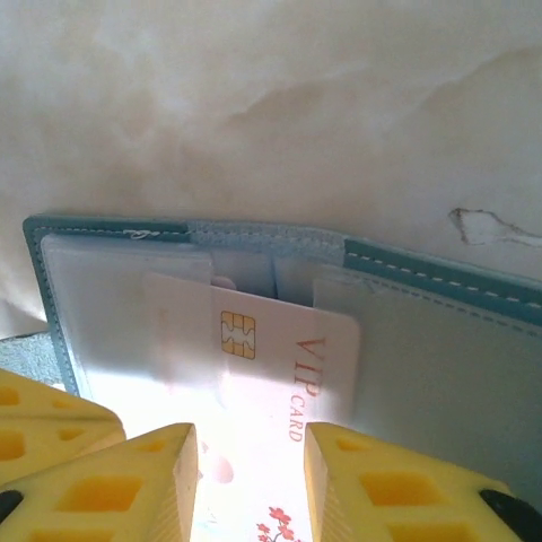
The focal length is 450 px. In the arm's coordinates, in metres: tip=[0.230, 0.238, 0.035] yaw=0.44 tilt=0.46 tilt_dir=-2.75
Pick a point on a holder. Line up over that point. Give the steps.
Holder: at (474, 340)
Spot straight below the gripper: (282, 395)
Error right in the picture ~ 0.037 m
Error up in the picture ~ 0.023 m
Picture right, in the arm's axes = (cos(yaw), sin(yaw)) = (cos(0.44), sin(0.44)) = (0.905, 0.426)
Picture up, in the arm's axes = (-sin(yaw), cos(yaw)) = (-0.426, 0.905)
Move = error right * picture right + error up * picture up = 0.037 * (0.905, 0.426) + 0.023 * (-0.426, 0.905) = (0.024, 0.037) m
Target = tip + move = (0.230, 0.238) + (0.024, 0.037) = (0.254, 0.275) m
Distance to move = sqrt(0.024**2 + 0.037**2) = 0.044 m
Lined up already (within 0.02 m)? 0.044 >= 0.02, so no
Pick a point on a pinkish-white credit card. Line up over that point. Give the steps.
Pinkish-white credit card: at (282, 351)
Spot straight below the gripper: (282, 395)
Error right in the picture ~ -0.001 m
Error up in the picture ~ 0.012 m
Picture right, in the arm's axes = (cos(yaw), sin(yaw)) = (cos(0.44), sin(0.44)) = (0.905, 0.426)
Picture up, in the arm's axes = (-sin(yaw), cos(yaw)) = (-0.426, 0.905)
Move = error right * picture right + error up * picture up = -0.001 * (0.905, 0.426) + 0.012 * (-0.426, 0.905) = (-0.006, 0.010) m
Target = tip + move = (0.230, 0.238) + (-0.006, 0.010) = (0.224, 0.248) m
Distance to move = sqrt((-0.006)**2 + 0.010**2) = 0.012 m
Lined up already (within 0.02 m)? 0.012 < 0.02, so yes
